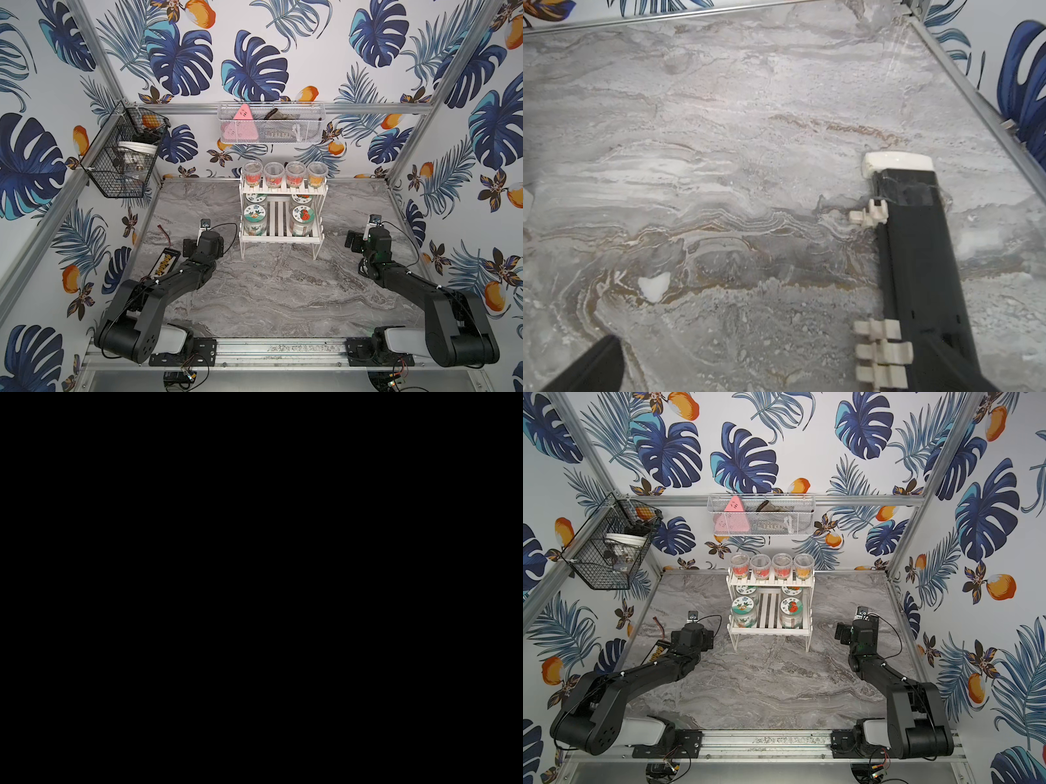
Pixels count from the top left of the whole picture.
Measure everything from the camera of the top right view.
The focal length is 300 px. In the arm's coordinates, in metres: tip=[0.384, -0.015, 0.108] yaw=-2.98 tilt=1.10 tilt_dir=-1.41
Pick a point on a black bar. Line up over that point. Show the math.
Black bar: at (911, 244)
Spot straight below the gripper: (774, 385)
Error right in the picture ≈ 0.090 m
Error up in the picture ≈ 0.072 m
Picture right, in the arm's axes = (cos(yaw), sin(yaw)) = (cos(-2.98), sin(-2.98)) = (-0.987, -0.161)
Picture up, in the arm's axes = (-sin(yaw), cos(yaw)) = (0.161, -0.987)
Move = error right × picture right + error up × picture up = 0.090 × (-0.987, -0.161) + 0.072 × (0.161, -0.987) = (-0.077, -0.086) m
Goal = tip + move = (0.384, -0.015) + (-0.077, -0.086) = (0.307, -0.101) m
Length of the move = √((-0.077)² + (-0.086)²) = 0.115 m
Lined up to begin with (within 0.02 m)? 0.115 ≥ 0.02, so no
